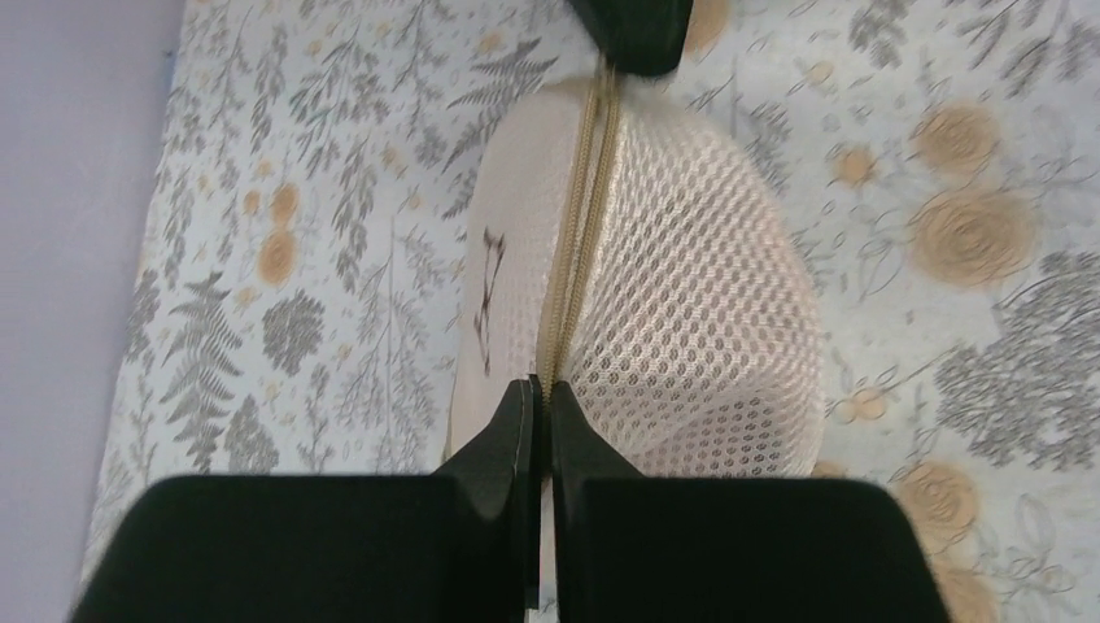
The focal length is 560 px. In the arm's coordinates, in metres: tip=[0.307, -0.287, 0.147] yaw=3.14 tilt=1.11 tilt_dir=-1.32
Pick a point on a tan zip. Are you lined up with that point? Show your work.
Tan zip: pixel (583, 221)
Spot straight below the gripper: (672, 400)
Gap right in the image: about 0.015 m (measured parallel to the ground, though from here the point appears left of the landing spot)
Gap up in the image: about 0.042 m
Image right, in the arm's axes = (cos(yaw), sin(yaw)) = (cos(3.14), sin(3.14)) = (-1.000, 0.002)
Image up, in the arm's axes = (-sin(yaw), cos(yaw)) = (-0.002, -1.000)
Move = gap right * image right + gap up * image up = 0.015 * (-1.000, 0.002) + 0.042 * (-0.002, -1.000) = (-0.015, -0.042) m
Goal = tip + move = (0.307, -0.287) + (-0.015, -0.042) = (0.292, -0.329) m
Distance to move = sqrt((-0.015)^2 + (-0.042)^2) = 0.045 m
Lined up (within 0.02 m)? 0.045 >= 0.02, so no
